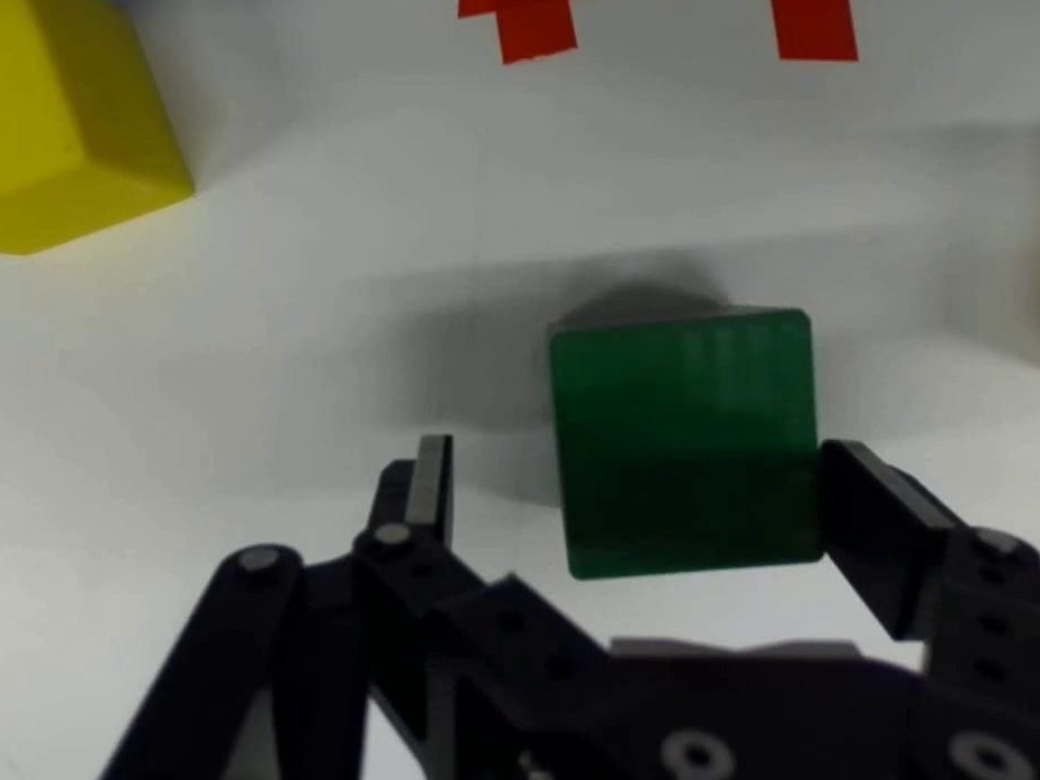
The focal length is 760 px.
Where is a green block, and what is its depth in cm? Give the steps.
Pixel: (687, 431)
Edges: (558, 452), (815, 431)
Size in pixels = sqrt((815 - 558)**2 + (452 - 431)**2) = 258 px
True size ~ 4.9 cm
Distance from the camera = focal length * true size / size in pixels = 760 * 4.9 / 258 = 14.4 cm
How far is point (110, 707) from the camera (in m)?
0.215
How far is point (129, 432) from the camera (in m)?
0.207
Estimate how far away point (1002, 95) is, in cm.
18.7
